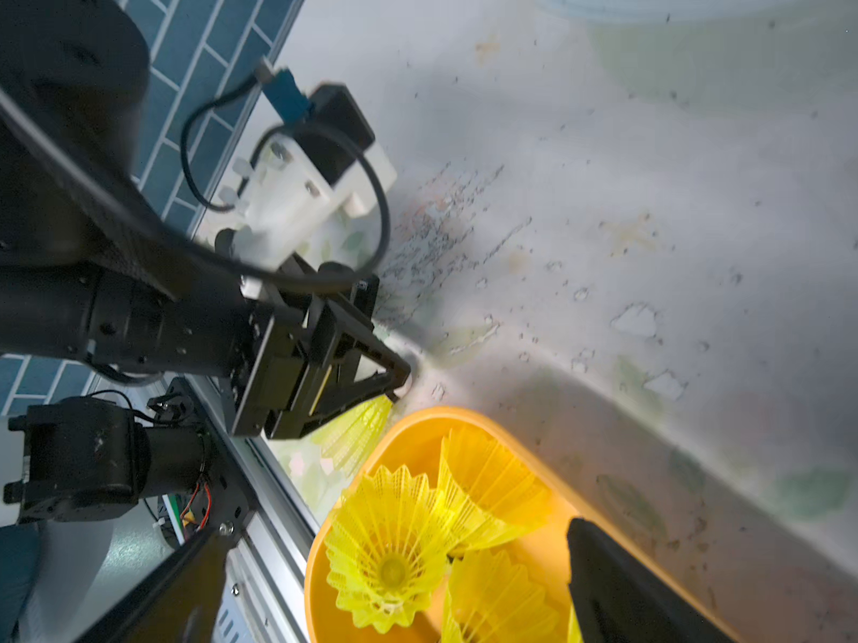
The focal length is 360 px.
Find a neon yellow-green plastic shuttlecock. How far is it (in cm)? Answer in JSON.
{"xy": [385, 541], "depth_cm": 20.5}
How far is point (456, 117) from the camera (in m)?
0.292
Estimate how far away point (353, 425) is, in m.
0.291
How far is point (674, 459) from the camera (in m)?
0.185
